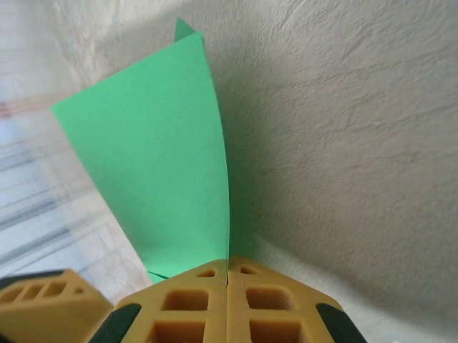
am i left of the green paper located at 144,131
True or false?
False.
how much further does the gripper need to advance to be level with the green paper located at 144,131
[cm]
2.9
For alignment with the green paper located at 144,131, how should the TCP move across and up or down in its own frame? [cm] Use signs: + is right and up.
(-3.1, 3.9)
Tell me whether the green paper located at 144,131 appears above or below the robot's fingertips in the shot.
Above.
